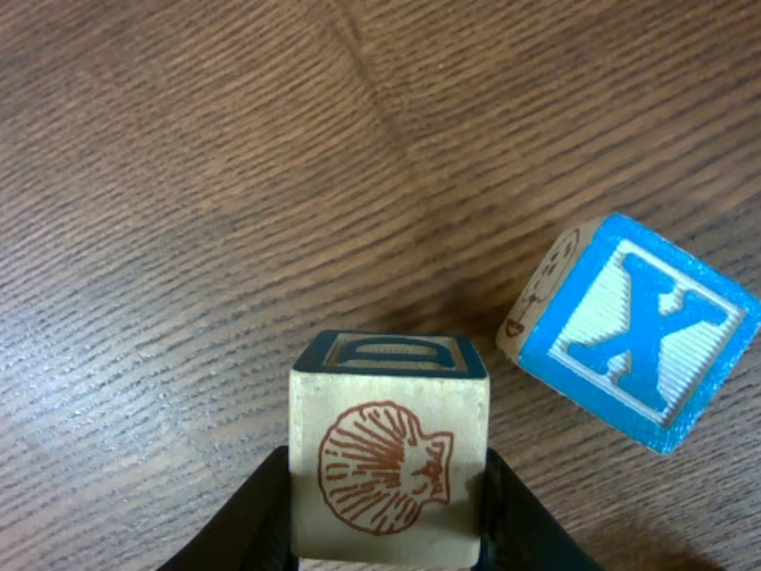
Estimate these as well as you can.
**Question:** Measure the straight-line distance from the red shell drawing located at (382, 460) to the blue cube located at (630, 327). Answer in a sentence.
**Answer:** The distance separating the red shell drawing located at (382, 460) and the blue cube located at (630, 327) is roughly 4.4 centimeters.

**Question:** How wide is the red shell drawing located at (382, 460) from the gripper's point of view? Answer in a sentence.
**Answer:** The red shell drawing located at (382, 460) is roughly 1.9 centimeters across.

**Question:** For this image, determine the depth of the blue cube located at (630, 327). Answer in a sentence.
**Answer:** The blue cube located at (630, 327) sits 8.2 centimeters from the camera.

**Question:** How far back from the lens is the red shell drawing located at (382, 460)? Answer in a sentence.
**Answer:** The estimated depth of the red shell drawing located at (382, 460) from the camera is 7.7 centimeters.

